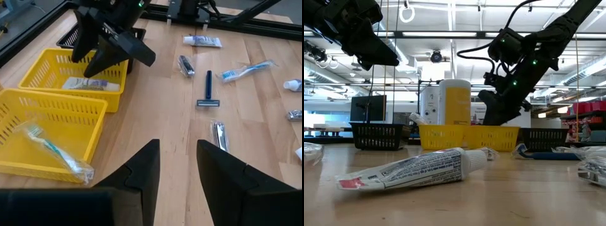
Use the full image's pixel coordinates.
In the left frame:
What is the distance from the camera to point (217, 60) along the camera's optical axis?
48.5 cm

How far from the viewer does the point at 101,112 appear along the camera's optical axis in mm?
279

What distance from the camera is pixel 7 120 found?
30.1cm

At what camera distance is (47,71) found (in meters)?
0.374

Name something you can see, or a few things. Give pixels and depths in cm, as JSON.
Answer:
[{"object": "wrapped toothbrush", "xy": [52, 149], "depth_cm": 24.3}]

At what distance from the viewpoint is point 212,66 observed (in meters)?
0.465

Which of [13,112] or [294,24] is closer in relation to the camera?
[13,112]

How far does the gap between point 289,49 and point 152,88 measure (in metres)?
0.425

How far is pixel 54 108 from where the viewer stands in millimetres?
313

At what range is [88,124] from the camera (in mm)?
323

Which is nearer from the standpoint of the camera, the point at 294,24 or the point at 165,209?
the point at 165,209

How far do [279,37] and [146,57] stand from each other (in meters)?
0.516

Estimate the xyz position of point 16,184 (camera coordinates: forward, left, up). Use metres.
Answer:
(0.263, 0.170, -0.091)

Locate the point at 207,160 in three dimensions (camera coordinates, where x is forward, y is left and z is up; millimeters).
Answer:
(85, -24, -20)

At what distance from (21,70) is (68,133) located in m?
0.210

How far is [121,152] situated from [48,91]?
0.458 ft

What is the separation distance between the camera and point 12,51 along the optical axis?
1.474 feet

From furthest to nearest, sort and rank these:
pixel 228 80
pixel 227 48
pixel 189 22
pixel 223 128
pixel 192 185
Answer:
pixel 189 22, pixel 227 48, pixel 228 80, pixel 223 128, pixel 192 185
